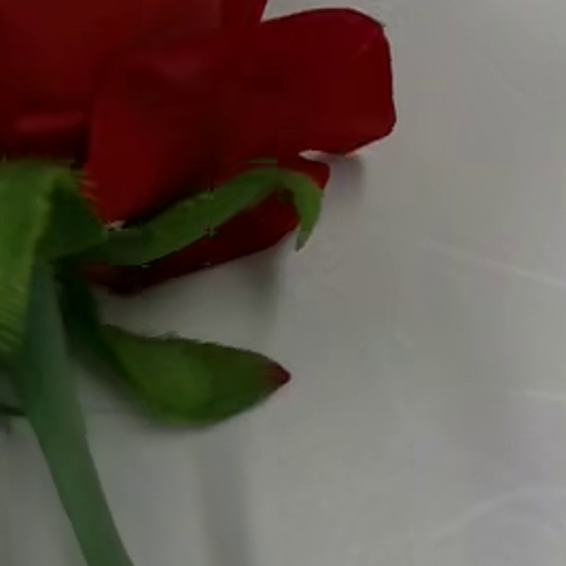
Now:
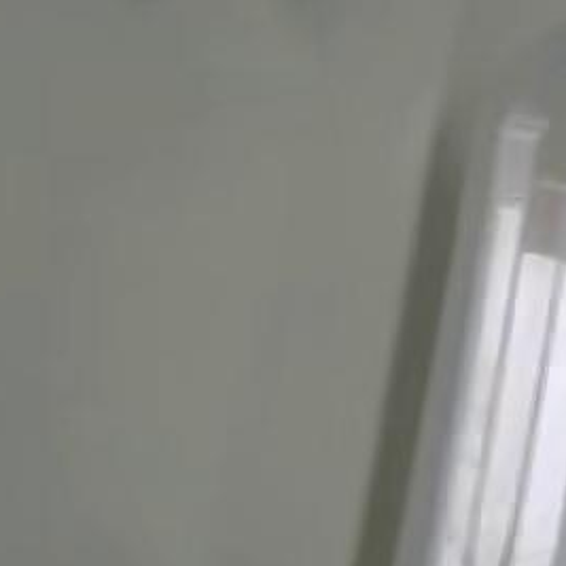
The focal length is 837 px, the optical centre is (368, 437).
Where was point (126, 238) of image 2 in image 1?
[481, 111]
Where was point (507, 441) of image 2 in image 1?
out of view
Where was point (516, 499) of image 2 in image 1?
out of view
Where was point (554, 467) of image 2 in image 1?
out of view
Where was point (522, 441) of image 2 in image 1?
out of view
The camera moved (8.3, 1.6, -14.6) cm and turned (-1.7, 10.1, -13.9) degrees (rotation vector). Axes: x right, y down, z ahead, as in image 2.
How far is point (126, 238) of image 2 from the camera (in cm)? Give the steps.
Same point in image 1: (481, 111)
Lens distortion: small
Corrected for the turn = (481, 111) rotated by (1.7, -10.1, 13.9) degrees = (412, 107)
Disparity in x = 412 - 126 = 286 px
Pixels from centre = 412 - 368 = 44 px
Depth = (focal length · move right - pixels from centre · move ahead) / disparity = (837 · 8.3 - 44 · (-14.6)) / 286 = (6947.1 - (-642.4)) / 286 = 7589.5 / 286 = 26.5 cm
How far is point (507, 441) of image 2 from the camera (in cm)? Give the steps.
Same point in image 1: out of view, so can't triangulate
Depth by eye ≈ 26.9 cm
